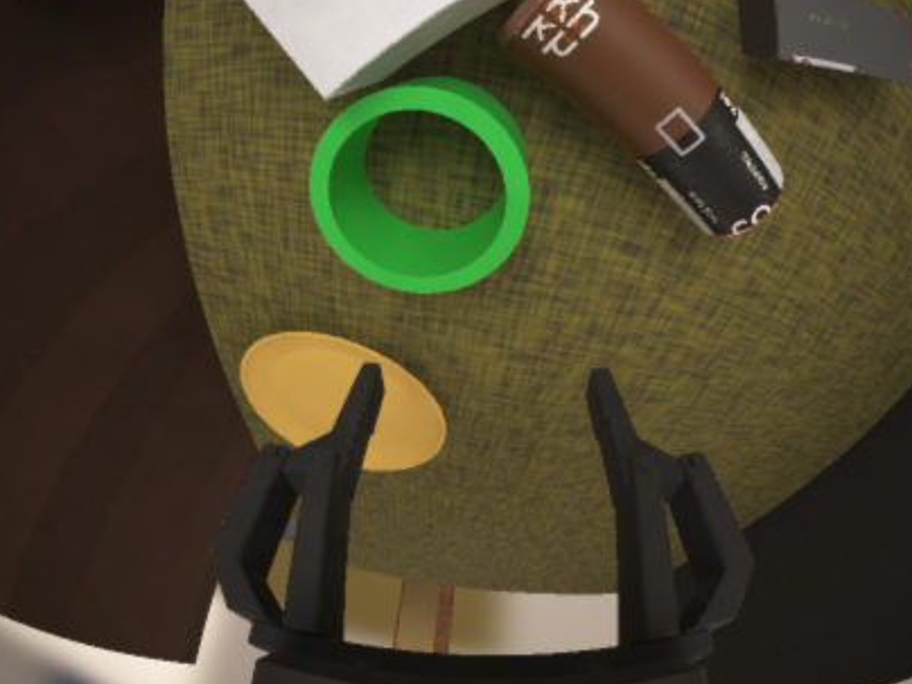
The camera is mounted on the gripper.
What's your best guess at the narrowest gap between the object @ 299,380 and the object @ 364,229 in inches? 3
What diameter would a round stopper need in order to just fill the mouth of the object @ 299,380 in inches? 7
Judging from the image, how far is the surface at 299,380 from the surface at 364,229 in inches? 7
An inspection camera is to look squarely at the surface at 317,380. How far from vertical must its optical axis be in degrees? 0
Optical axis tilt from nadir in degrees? 43
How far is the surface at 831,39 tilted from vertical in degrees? 90
